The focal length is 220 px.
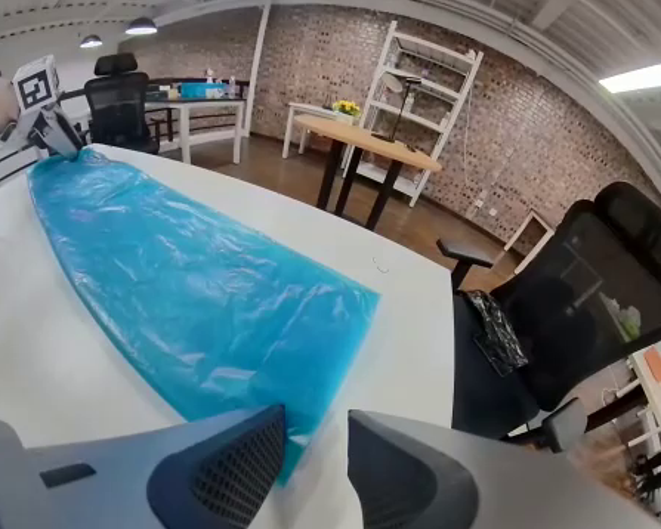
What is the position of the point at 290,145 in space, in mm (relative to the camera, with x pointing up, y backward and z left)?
(2017, -3566, 639)

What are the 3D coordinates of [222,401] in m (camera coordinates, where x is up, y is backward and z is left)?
(-0.072, -0.097, 0.058)

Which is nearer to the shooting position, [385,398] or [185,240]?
[385,398]

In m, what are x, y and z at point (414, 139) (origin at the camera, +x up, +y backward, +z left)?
(1.788, -2.953, -1.195)

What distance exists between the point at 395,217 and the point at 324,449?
2517mm

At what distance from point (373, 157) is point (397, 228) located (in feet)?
5.428

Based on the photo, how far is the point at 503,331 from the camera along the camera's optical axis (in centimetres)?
65.4

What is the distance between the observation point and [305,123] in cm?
115.8

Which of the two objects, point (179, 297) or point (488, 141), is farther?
point (488, 141)

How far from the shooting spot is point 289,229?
0.230m

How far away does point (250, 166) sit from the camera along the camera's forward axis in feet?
8.327

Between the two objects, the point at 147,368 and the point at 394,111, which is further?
the point at 394,111

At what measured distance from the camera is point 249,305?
5.54 inches

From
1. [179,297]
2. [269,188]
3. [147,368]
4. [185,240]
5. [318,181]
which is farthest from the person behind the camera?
[318,181]

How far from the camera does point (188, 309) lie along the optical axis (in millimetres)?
127

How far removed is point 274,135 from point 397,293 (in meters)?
4.291

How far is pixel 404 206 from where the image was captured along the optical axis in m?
2.799

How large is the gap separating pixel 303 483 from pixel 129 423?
0.300ft

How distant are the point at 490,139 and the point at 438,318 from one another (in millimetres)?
3557

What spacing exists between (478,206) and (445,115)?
1.353 m

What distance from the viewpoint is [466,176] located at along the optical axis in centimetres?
288.9

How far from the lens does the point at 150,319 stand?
0.113 meters

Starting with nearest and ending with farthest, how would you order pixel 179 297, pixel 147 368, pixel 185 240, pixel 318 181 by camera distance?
pixel 147 368, pixel 179 297, pixel 185 240, pixel 318 181
